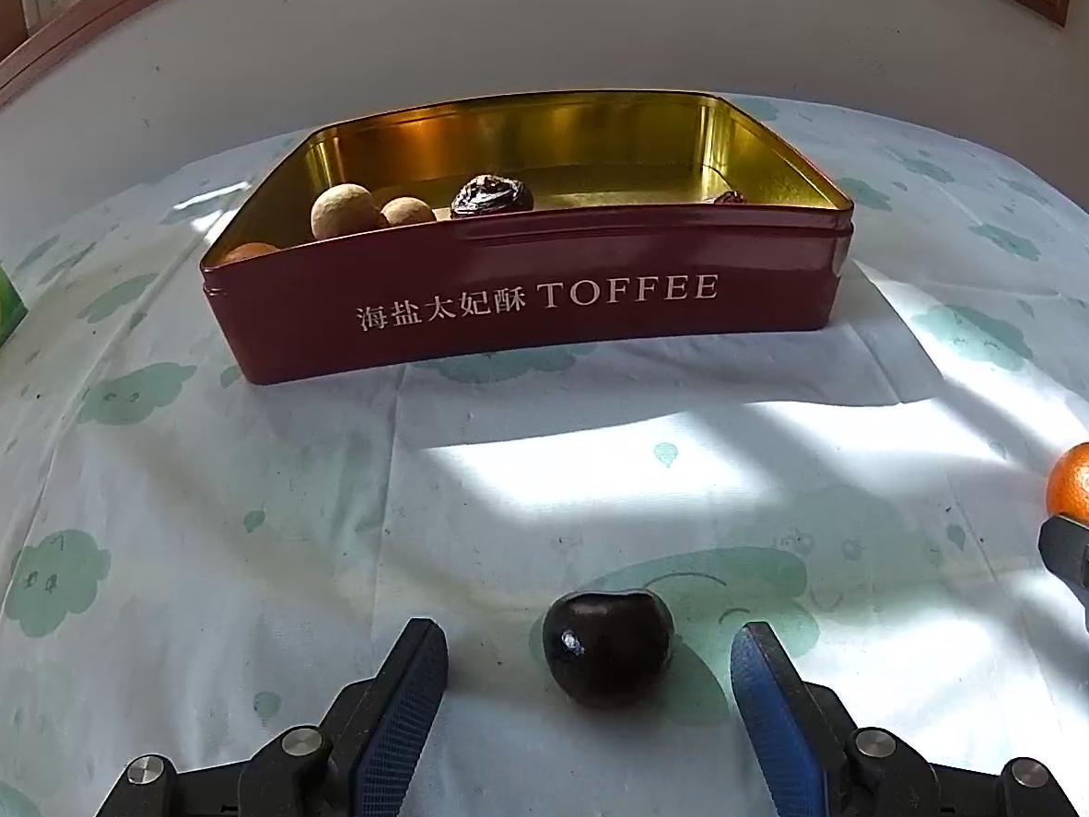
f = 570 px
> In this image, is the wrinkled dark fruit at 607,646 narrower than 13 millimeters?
Nope.
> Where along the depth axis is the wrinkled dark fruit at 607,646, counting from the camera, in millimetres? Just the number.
107
